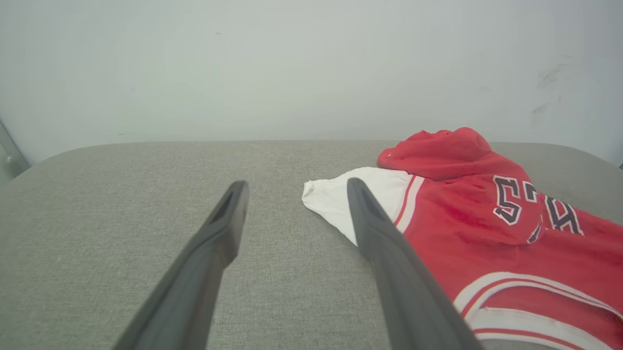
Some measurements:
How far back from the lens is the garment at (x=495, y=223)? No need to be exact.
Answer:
25 cm.
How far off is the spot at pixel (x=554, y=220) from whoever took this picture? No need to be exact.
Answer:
26 cm.
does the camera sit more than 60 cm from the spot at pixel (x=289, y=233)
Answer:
Nope.
